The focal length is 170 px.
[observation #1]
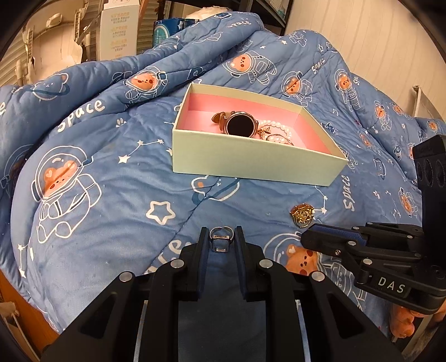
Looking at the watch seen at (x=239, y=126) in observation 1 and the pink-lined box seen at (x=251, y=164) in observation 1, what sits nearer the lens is the pink-lined box.
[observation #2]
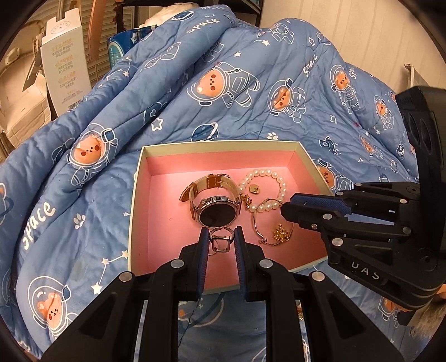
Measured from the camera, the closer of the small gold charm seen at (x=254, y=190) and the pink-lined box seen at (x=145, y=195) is the pink-lined box.
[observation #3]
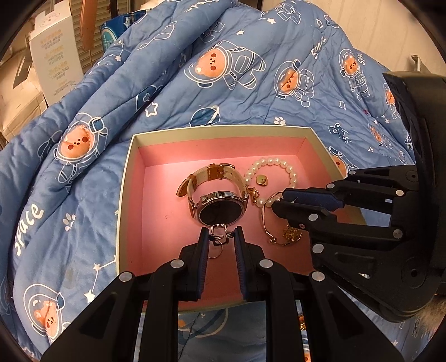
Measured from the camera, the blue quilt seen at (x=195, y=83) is 7.6 inches away.
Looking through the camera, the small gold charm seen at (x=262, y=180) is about 7.3 inches away.
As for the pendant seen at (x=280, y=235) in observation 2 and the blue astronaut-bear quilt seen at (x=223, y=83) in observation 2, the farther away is the blue astronaut-bear quilt.
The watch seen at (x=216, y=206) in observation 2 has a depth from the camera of 6.0 inches.
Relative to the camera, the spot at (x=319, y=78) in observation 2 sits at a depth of 11.2 inches.
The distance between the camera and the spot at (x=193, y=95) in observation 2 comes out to 8.9 inches.
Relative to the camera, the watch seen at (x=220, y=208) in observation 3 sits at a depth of 5.2 inches.
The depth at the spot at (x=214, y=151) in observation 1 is 5.8 inches.
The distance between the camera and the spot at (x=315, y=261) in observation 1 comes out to 4.9 inches.
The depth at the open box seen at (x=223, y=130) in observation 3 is 6.4 inches.
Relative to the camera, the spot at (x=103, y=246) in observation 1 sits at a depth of 3.7 inches.
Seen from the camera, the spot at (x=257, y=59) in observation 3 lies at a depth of 7.6 inches.
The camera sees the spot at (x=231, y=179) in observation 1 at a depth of 6.8 inches.
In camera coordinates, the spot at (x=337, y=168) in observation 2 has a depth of 10.3 inches.
